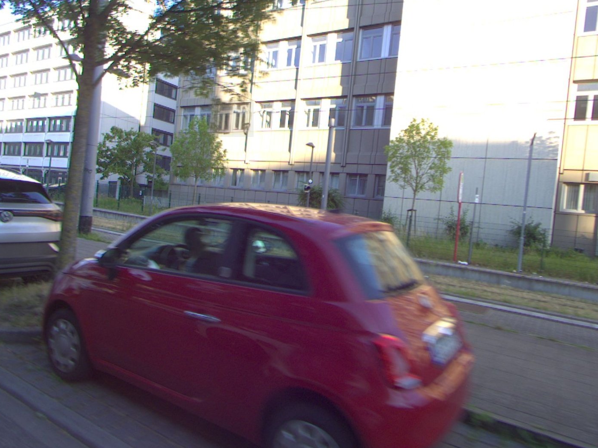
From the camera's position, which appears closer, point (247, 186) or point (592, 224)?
point (592, 224)

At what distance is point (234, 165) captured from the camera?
1388 inches

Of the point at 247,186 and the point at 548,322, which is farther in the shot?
the point at 247,186

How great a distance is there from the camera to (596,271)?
15563 millimetres

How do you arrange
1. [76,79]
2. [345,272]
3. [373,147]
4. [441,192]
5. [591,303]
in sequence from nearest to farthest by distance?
[345,272]
[76,79]
[591,303]
[441,192]
[373,147]

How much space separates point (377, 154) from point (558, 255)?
12.9 m

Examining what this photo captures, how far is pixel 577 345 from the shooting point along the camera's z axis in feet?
17.8

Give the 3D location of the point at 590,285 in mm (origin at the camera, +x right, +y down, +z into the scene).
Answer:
(9301, 1895, 13195)

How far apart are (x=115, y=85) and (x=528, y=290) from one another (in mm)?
12765

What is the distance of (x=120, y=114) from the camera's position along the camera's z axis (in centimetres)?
5227

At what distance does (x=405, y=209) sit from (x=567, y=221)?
8.46 meters

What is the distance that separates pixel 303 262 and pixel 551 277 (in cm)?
1605

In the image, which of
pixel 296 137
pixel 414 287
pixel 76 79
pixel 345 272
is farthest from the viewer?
pixel 296 137

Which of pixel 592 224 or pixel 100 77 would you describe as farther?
pixel 592 224

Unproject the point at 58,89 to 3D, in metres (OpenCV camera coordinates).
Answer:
(-30.77, -16.67, 55.26)

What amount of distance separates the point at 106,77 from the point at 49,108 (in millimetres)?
61664

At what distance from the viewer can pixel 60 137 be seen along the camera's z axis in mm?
54664

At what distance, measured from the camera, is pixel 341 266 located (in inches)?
89.4

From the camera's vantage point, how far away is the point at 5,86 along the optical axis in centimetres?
6431

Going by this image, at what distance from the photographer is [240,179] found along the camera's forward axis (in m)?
35.5

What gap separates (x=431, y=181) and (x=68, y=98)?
169 ft

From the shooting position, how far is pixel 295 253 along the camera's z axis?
7.78 ft

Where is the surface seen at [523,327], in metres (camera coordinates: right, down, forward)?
(3.29, 1.47, 6.10)
